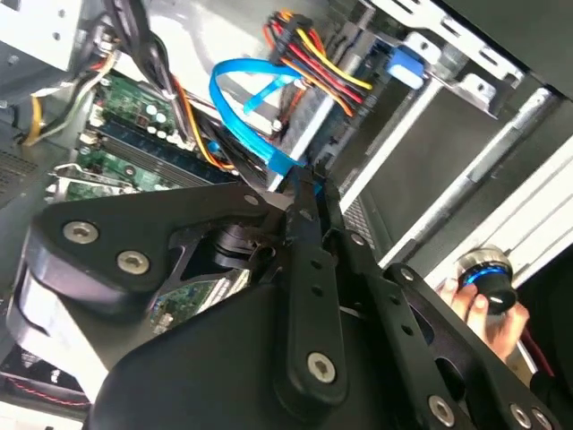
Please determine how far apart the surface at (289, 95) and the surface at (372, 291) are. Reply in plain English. It comes to 21.2 centimetres.
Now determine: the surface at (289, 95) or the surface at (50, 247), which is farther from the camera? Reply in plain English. The farther one is the surface at (289, 95).
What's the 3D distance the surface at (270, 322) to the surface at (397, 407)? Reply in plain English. Roughly 3.0 centimetres in a straight line.
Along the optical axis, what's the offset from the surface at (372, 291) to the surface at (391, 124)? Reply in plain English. The surface at (391, 124) sits 9.2 centimetres further back.
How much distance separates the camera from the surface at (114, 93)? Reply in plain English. 30.7 centimetres from the camera.
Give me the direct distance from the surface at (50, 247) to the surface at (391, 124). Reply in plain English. My estimate is 16.4 centimetres.
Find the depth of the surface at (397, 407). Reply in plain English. Depth: 6.9 centimetres.
